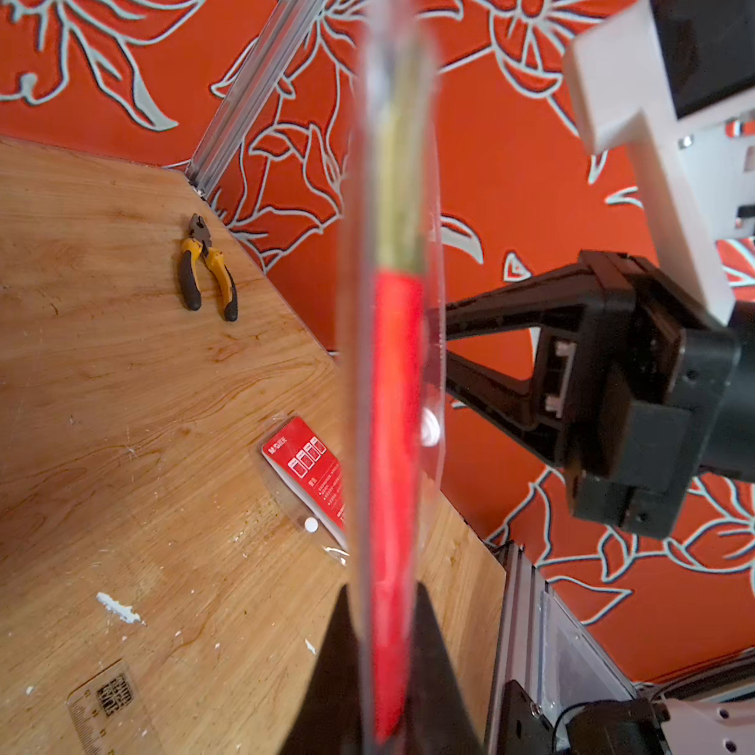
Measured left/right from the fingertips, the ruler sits 14.5 cm left.
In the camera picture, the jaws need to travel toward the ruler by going down.
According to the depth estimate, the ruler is 22.3 cm from the camera.
